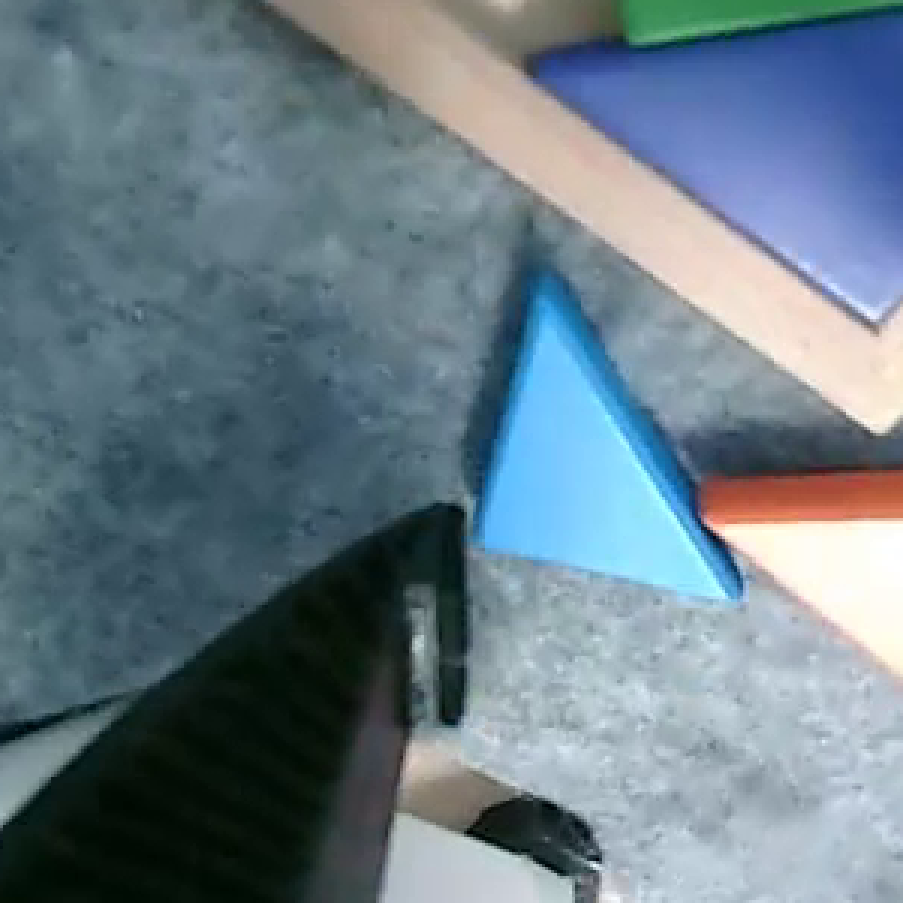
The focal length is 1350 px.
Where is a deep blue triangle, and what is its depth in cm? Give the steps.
Location: (850, 142)
Edge pixels: (856, 16), (899, 302)
Size in pixels = sqrt((899 - 856)**2 + (302 - 16)**2) = 289 px
Physical size ~ 3.2 cm
Depth = focal length * physical size / size in pixels = 1350 * 3.2 / 289 = 14.9 cm
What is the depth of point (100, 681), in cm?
18.1
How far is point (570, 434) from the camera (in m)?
0.156
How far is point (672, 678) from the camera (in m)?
0.180
